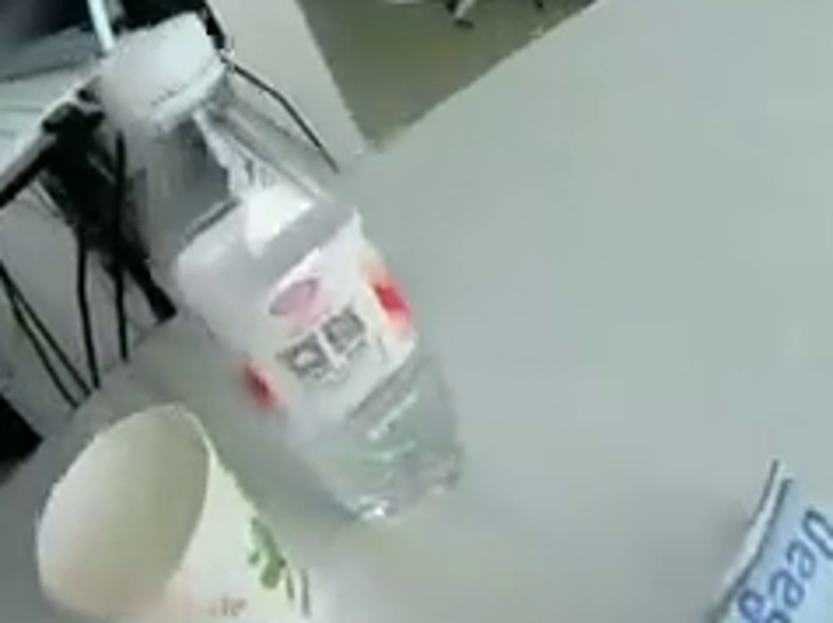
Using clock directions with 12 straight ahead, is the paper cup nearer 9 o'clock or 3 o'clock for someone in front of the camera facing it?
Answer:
3 o'clock
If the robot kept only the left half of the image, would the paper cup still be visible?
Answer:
Yes
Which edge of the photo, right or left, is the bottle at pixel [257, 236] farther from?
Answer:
Right
